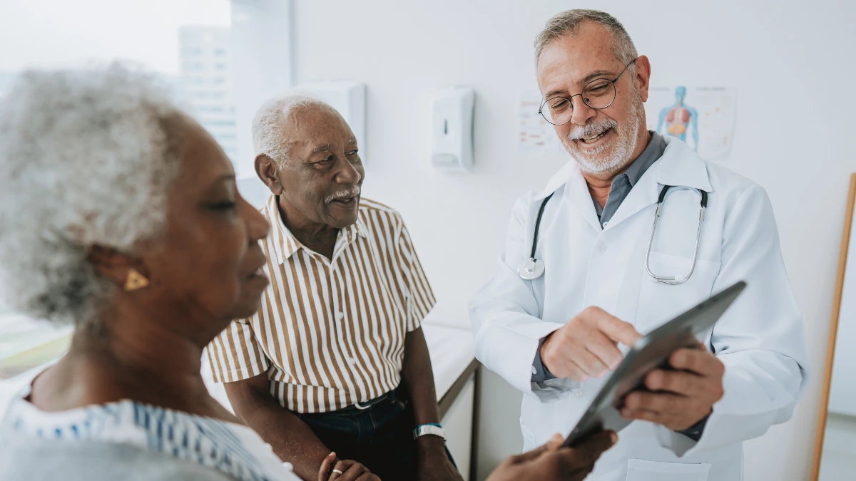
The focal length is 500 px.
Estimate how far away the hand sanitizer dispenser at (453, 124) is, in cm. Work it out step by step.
Endpoints: (454, 88), (453, 170)
Actual span ≈ 34.1 cm
Span in the image = √((454 − 453)² + (170 − 88)²) = 82 px
Depth = focal length × actual span ÷ span in the image = 500 × 34.1 ÷ 82 = 207.9 cm
